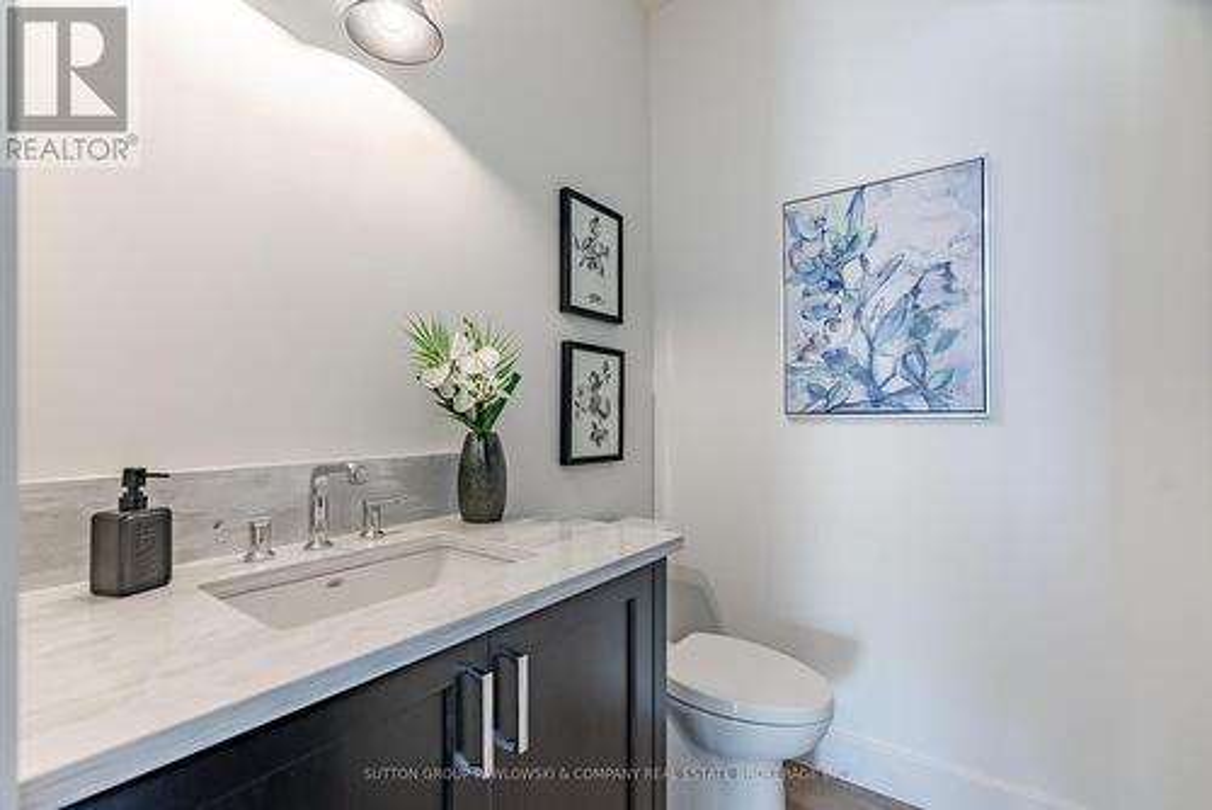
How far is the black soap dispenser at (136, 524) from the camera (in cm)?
78.1
